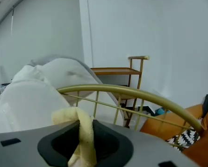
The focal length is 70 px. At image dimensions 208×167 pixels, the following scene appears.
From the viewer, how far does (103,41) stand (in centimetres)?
74.2

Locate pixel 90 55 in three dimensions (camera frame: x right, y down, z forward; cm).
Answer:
(-14.5, -32.3, 79.1)

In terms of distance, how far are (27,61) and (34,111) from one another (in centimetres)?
160.3

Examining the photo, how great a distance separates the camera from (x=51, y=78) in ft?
0.779

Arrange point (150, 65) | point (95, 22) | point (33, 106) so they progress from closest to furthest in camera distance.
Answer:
1. point (33, 106)
2. point (95, 22)
3. point (150, 65)

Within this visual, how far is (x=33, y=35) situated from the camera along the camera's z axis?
2.363 feet

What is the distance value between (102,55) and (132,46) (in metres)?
0.371

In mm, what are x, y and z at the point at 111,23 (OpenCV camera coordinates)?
(108, -668, 670)

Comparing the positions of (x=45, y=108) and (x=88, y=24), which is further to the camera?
(x=88, y=24)

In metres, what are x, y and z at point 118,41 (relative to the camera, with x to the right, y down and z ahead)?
(0.183, -0.464, 0.750)

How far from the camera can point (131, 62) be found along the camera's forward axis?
30.87 inches

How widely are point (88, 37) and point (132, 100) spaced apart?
1020 mm

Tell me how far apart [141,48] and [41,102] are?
99.3 centimetres

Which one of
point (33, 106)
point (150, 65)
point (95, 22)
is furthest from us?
point (150, 65)

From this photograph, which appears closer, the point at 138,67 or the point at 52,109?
the point at 52,109

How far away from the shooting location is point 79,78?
247mm

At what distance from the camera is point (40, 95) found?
0.388ft

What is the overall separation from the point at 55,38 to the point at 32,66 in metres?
0.863

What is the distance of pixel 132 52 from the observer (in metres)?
0.795

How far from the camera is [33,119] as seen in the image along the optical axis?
10.2cm

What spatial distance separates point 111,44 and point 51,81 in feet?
2.441

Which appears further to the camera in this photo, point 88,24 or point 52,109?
point 88,24

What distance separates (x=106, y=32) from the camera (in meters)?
0.706
